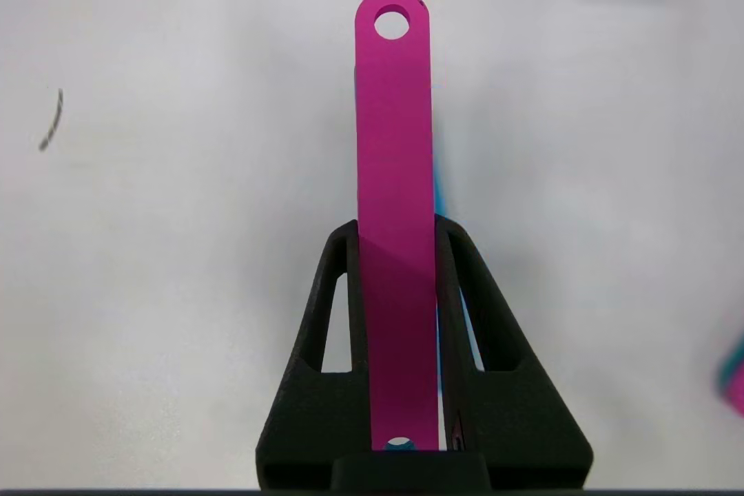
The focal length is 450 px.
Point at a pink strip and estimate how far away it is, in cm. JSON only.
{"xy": [395, 138], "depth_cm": 12.2}
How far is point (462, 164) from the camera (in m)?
0.192
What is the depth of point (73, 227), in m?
0.187
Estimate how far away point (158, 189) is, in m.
0.190
